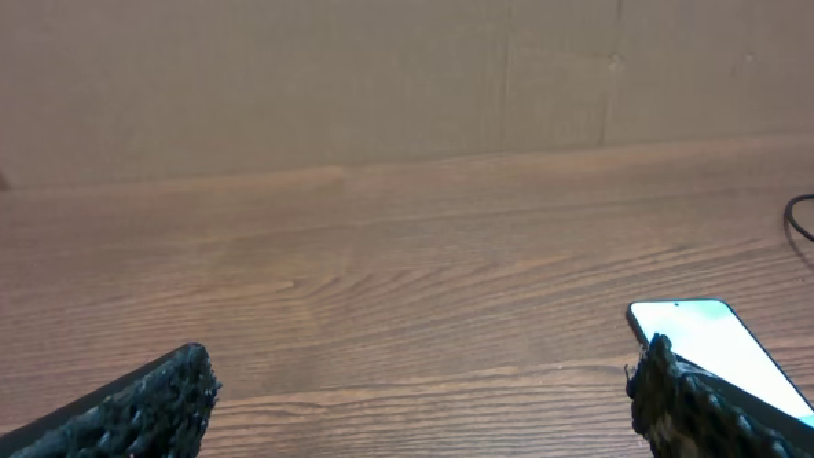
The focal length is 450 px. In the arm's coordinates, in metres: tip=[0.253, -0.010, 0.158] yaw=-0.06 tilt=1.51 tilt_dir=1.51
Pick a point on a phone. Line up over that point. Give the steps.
Phone: pixel (712, 340)
Spot straight below the gripper: below the picture
Offset right in the picture ≈ 0.193 m
Offset up in the picture ≈ 0.157 m
Picture right, in the arm's axes = (cos(yaw), sin(yaw)) = (cos(-0.06), sin(-0.06)) = (0.998, -0.060)
Picture up, in the arm's axes = (-sin(yaw), cos(yaw)) = (0.060, 0.998)
Move = offset right × picture right + offset up × picture up = 0.193 × (0.998, -0.060) + 0.157 × (0.060, 0.998) = (0.202, 0.145) m
Target = tip + move = (0.253, -0.010) + (0.202, 0.145) = (0.455, 0.135) m
Distance to move = √(0.202² + 0.145²) = 0.249 m
Lined up before the move (within 0.02 m)? 0.249 ≥ 0.02, so no
